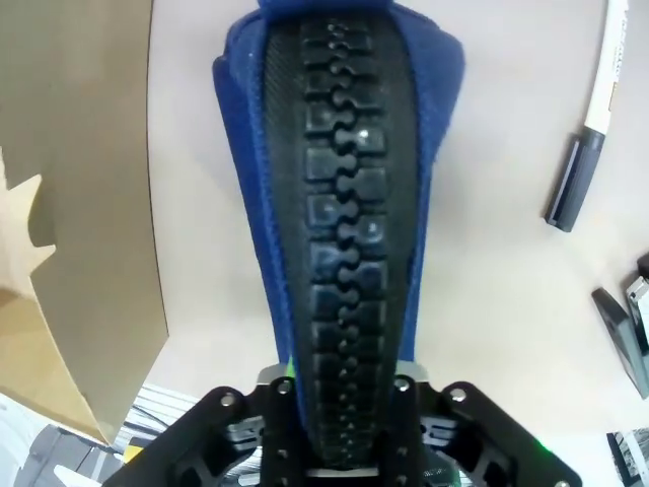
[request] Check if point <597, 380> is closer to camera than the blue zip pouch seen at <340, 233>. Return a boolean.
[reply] false
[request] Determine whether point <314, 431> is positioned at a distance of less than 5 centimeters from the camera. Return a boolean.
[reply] false
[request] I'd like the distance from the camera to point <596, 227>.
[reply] Roughly 15.5 centimeters.
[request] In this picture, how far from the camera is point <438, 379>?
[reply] It's about 21.4 centimeters away.
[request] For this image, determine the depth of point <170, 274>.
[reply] Point <170, 274> sits about 18.9 centimeters away.
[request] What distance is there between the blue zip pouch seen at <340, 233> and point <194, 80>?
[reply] Looks like 11.9 centimeters.
